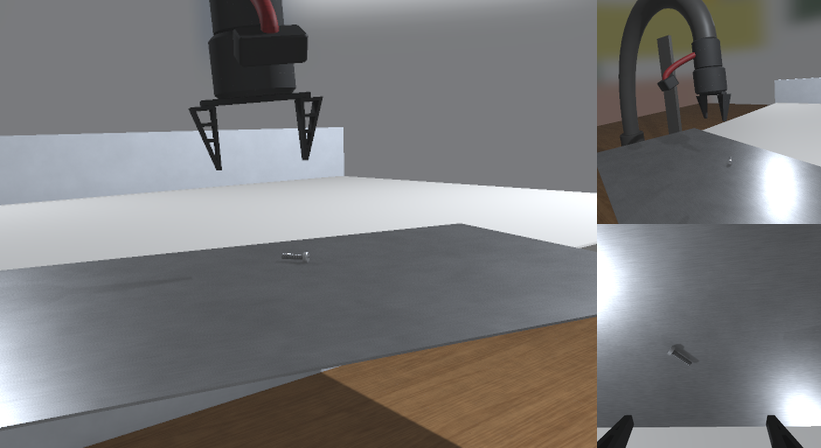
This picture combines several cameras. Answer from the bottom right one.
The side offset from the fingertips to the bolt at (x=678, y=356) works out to 29 mm to the left.
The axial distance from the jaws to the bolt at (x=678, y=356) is 102 mm.
